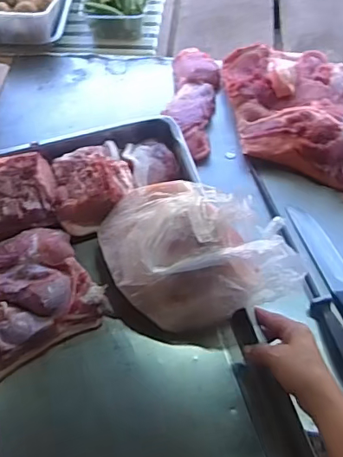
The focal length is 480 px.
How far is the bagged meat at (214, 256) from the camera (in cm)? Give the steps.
Endpoints: (123, 297), (278, 226)
Physical size ~ 21.5 cm
Apparent size = sqrt((278 - 123)**2 + (297 - 226)**2) = 170 px
Depth = focal length * physical size / apparent size = 480 * 21.5 / 170 = 60.7 cm
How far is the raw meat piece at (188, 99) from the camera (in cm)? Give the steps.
Endpoints: (209, 55), (194, 160)
Physical size ~ 23.1 cm
Apparent size = sqrt((209 - 194)**2 + (160 - 55)**2) = 106 px
Depth = focal length * physical size / apparent size = 480 * 23.1 / 106 = 104.6 cm
